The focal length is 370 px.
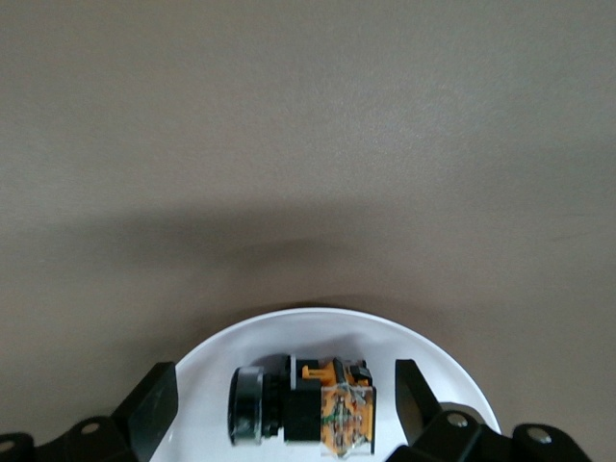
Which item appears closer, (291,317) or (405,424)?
(405,424)

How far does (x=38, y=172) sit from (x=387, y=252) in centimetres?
17.9

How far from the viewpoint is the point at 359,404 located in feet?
0.545

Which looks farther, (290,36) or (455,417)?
(290,36)

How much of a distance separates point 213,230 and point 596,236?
190 millimetres

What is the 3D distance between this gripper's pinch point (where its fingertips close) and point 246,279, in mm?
49

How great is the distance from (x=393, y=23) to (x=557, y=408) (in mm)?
213

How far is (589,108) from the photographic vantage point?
174 mm

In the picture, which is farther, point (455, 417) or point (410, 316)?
point (410, 316)

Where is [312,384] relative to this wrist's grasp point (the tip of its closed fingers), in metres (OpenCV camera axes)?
(0.012, 0.009, 0.004)

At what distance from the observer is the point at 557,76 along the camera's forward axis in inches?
6.80

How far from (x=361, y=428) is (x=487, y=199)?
4.85 inches

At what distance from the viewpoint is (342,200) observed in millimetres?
183

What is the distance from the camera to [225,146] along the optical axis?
0.181 metres

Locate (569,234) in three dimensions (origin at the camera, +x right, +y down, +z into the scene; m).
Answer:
(0.128, 0.001, 0.183)

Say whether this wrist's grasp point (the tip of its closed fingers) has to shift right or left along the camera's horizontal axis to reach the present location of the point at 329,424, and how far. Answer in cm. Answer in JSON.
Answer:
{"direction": "right", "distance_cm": 2.0}

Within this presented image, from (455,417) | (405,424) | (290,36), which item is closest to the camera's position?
(455,417)

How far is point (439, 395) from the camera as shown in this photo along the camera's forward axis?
0.623 ft

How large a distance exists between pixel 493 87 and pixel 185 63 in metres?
0.146

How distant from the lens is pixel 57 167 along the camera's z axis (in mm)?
184

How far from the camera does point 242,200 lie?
0.184m

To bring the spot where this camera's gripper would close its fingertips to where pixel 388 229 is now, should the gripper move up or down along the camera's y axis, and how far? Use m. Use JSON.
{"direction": "up", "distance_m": 0.061}

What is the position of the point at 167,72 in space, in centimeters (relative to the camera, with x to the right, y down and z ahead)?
(-6.8, -7.6, 17.6)

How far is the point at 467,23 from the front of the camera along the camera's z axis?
0.170m

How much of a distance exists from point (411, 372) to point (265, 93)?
0.450 feet

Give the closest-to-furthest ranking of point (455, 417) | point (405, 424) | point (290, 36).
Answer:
point (455, 417) → point (405, 424) → point (290, 36)

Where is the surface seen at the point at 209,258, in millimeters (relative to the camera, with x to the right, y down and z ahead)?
(-51, 13, 189)
